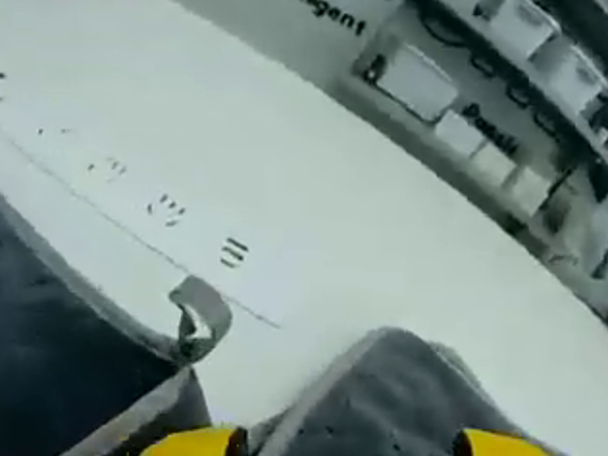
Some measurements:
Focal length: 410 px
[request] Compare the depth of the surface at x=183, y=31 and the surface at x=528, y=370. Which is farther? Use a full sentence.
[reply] As for the surface at x=183, y=31 and the surface at x=528, y=370, the farther away is the surface at x=183, y=31.
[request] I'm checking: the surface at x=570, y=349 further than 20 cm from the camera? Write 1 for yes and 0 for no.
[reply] 1
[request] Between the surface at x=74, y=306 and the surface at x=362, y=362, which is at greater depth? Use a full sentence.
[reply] Between the surface at x=74, y=306 and the surface at x=362, y=362, the one lying at greater depth is the surface at x=362, y=362.
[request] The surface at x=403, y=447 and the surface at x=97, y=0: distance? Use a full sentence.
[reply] In the real scene, the surface at x=403, y=447 and the surface at x=97, y=0 are separated by 59.8 cm, point to point.
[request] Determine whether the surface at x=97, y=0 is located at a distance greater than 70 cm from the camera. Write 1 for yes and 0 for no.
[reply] 0
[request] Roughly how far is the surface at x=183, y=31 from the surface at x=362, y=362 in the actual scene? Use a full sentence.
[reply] Between the surface at x=183, y=31 and the surface at x=362, y=362, the distance is 53.8 cm.
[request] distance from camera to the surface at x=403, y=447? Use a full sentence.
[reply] From the viewpoint of this photo, the surface at x=403, y=447 is 15.0 cm away.
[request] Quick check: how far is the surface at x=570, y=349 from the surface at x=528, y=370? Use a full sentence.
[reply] The distance of the surface at x=570, y=349 from the surface at x=528, y=370 is about 22.5 cm.
